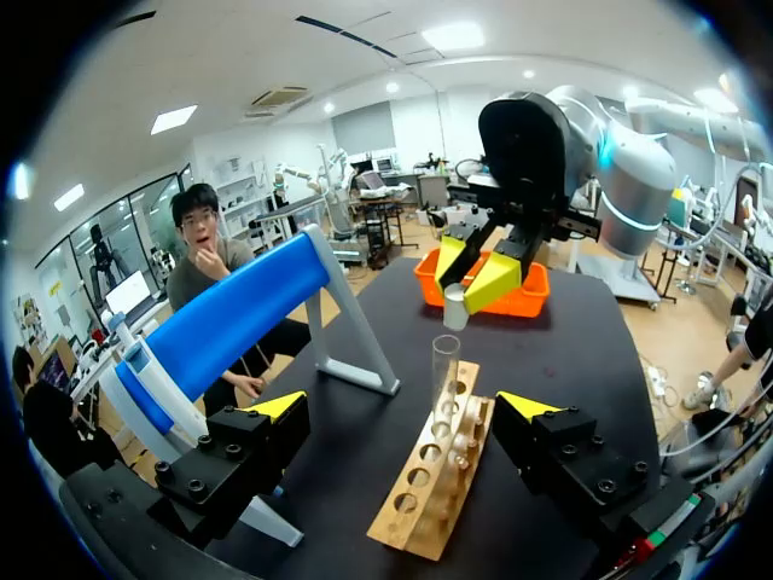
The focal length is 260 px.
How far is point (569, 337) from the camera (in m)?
0.430
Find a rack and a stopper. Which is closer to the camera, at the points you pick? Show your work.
Rack: pixel (435, 473), depth ≈ 20.4 cm
Stopper: pixel (455, 308), depth ≈ 17.4 cm
Comparison: 17.4 < 20.4
Closer to the camera: stopper
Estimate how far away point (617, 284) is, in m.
1.628
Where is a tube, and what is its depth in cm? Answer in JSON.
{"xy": [446, 364], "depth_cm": 18.1}
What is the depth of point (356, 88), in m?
3.226
